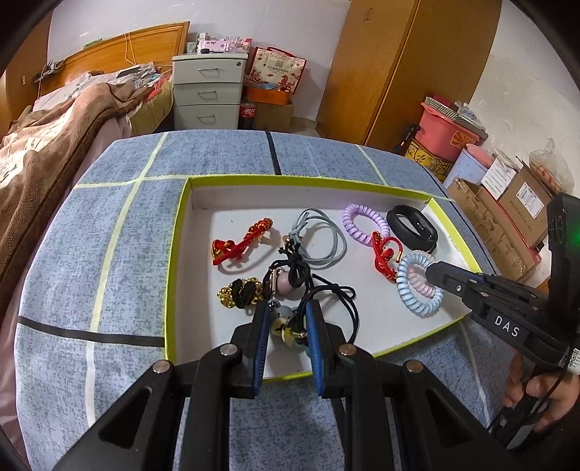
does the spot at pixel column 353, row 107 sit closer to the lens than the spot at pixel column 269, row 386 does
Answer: No
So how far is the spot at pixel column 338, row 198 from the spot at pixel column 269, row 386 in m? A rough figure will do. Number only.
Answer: 0.18
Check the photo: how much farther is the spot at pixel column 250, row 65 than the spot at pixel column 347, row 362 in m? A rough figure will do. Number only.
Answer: 0.99
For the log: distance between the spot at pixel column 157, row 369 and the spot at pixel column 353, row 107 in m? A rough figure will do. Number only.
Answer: 1.31
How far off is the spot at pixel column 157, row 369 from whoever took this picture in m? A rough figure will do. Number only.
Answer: 0.06
